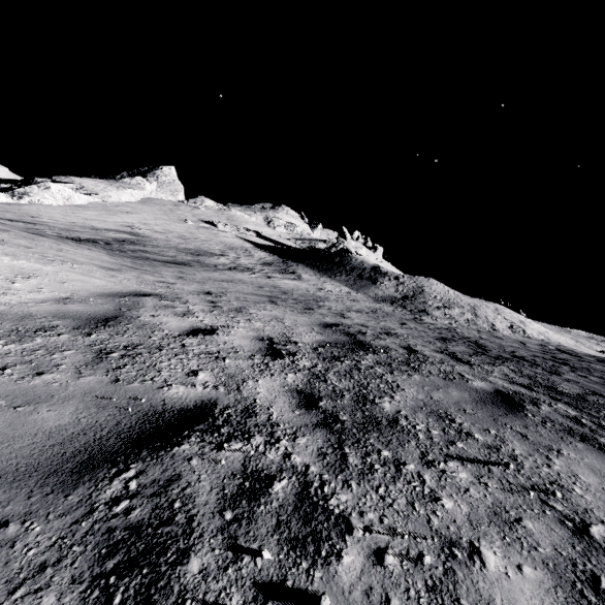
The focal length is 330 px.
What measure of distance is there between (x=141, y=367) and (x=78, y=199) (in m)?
32.5

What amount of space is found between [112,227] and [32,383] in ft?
81.3

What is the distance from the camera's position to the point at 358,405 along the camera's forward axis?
3327 millimetres

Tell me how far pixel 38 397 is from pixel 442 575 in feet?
8.63

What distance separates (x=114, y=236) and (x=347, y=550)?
2280 cm

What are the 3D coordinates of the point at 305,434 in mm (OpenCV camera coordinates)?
(23, 1025, 2602)

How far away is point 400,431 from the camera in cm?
291

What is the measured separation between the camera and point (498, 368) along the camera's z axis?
6.60m

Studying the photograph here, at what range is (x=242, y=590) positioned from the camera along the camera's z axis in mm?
1326

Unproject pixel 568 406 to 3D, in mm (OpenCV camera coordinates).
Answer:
(3750, 1460, 4595)

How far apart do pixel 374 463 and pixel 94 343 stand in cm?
289

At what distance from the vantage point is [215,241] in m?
31.8

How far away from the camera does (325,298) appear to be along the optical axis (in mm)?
15321

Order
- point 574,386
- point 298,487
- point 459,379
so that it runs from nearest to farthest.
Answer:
1. point 298,487
2. point 459,379
3. point 574,386

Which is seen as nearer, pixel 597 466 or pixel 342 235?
pixel 597 466

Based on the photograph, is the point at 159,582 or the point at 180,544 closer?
the point at 159,582

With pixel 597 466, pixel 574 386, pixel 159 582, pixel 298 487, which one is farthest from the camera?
pixel 574 386

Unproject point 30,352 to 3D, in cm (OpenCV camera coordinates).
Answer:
(-236, 43, 294)

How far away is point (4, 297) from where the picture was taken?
4.13m

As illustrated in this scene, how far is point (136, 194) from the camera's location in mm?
37919

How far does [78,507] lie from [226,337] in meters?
3.11

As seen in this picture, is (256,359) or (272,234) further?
(272,234)

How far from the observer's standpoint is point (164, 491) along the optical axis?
67.7 inches
